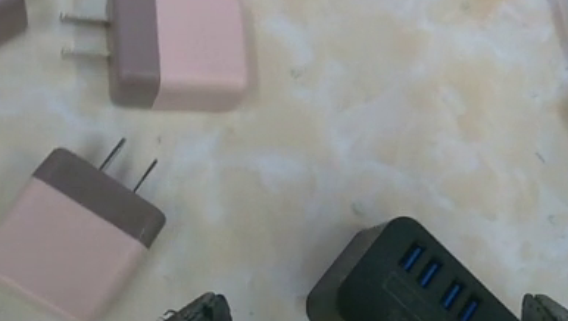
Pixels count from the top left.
camera distance: the surface at (465, 205) less than the surface at (43, 84)? nope
Distance from camera: which is greater, the surface at (203, 270) or the surface at (345, 56)? Reply in plain English. Given the surface at (203, 270) and the surface at (345, 56), the farther one from the lens is the surface at (345, 56).
Tell me how far into the scene the surface at (33, 139) sits, measured from the camera. Measure in centimeters. Reply in plain English. In camera coordinates, the surface at (33, 139) has a depth of 23.3cm.
What is the distance between the camera and the surface at (449, 295) (centimeters)? Reply in plain English. The surface at (449, 295) appears at a camera distance of 23.3cm.
Depth to the surface at (386, 298), please. Measure in centimeters. Reply in plain English. From where the picture was taken, the surface at (386, 298) is about 22.3cm away.
